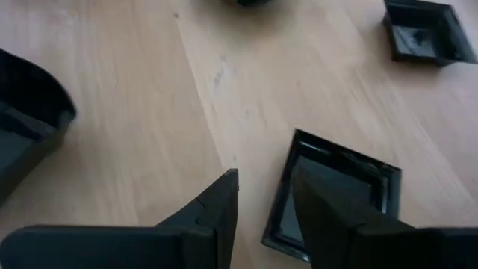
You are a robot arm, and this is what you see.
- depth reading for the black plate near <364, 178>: 5in
